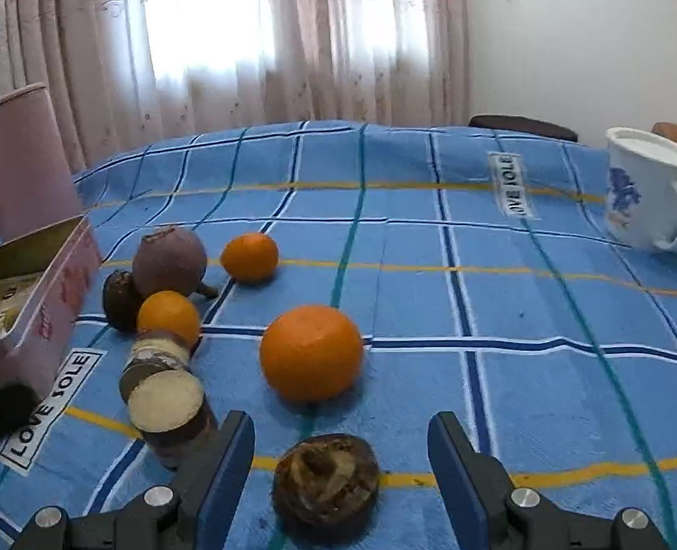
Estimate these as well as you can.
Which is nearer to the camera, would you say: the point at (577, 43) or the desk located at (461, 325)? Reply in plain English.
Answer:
Between the point at (577, 43) and the desk located at (461, 325), the lens is nearest to the desk located at (461, 325).
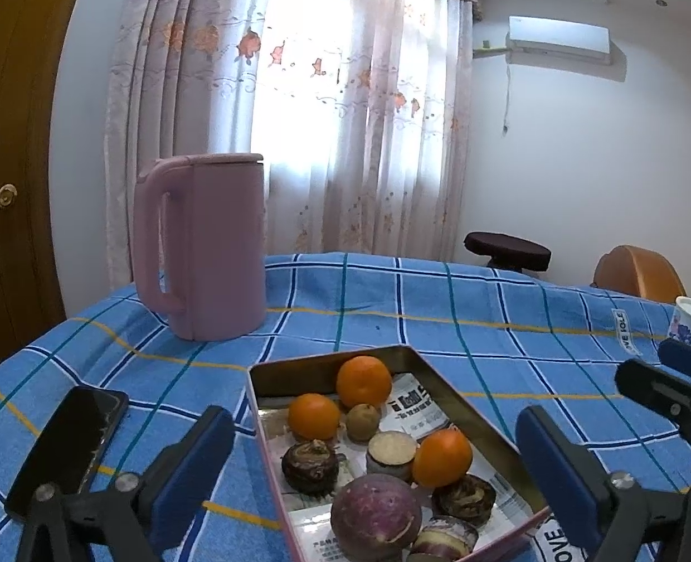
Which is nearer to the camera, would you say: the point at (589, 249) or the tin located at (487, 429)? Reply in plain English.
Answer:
Between the point at (589, 249) and the tin located at (487, 429), the lens is nearest to the tin located at (487, 429).
